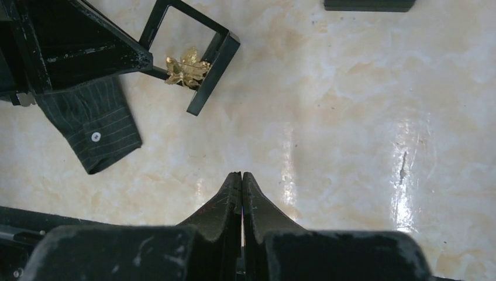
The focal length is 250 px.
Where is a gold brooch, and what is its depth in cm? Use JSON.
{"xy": [186, 70], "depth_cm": 23.3}
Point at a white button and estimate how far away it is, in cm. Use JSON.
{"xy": [95, 137], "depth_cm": 30.8}
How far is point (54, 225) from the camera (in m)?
0.37
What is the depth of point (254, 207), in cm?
9.1
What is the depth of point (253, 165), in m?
0.26
